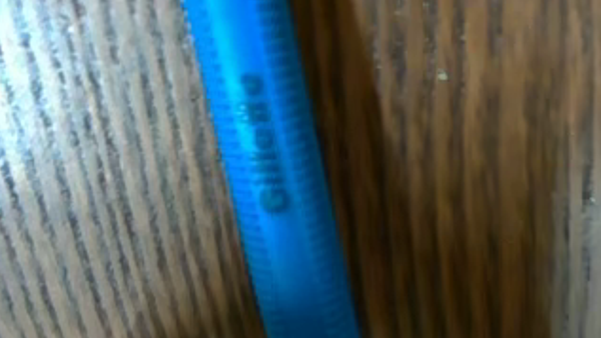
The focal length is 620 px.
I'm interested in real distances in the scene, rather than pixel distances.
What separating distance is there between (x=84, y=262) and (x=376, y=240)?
0.135 feet

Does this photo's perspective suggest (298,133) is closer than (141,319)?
Yes

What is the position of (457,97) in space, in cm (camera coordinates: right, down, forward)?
(2.0, -0.9, 7.7)

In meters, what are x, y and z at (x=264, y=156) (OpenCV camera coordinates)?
(-0.004, -0.001, 0.067)

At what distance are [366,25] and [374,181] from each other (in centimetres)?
2.0

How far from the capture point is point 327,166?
0.081m

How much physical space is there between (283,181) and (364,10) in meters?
0.023

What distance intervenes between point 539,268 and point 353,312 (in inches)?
1.10

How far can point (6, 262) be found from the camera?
88mm

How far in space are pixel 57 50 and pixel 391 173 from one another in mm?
45

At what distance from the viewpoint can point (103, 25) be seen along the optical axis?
0.077 m

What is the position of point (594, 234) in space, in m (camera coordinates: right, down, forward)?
(0.040, 0.009, 0.082)

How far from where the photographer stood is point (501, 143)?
7.8cm

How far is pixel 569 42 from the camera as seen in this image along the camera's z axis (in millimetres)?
74

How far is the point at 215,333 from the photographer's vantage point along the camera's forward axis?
9.0 centimetres

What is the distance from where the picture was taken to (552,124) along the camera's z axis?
77 mm

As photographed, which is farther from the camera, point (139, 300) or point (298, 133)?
point (139, 300)

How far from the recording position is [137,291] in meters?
0.089

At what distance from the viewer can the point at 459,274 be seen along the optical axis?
0.277ft
